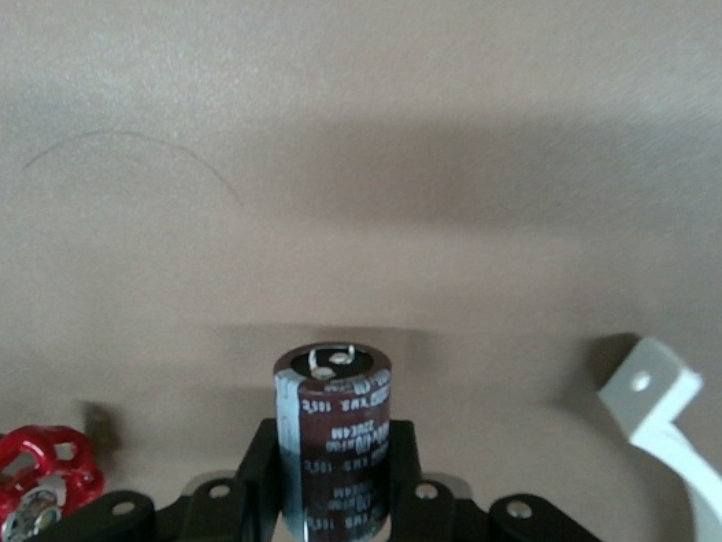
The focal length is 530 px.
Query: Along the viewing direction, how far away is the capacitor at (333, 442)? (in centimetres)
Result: 12.9 cm.
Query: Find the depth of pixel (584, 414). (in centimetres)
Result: 17.3 cm.
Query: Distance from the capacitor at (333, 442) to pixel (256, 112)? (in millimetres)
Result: 93 mm.
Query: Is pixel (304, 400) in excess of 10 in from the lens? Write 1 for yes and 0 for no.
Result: 0
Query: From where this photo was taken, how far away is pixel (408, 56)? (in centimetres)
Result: 14.7 cm.
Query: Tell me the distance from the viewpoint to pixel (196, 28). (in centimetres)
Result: 14.6 cm.
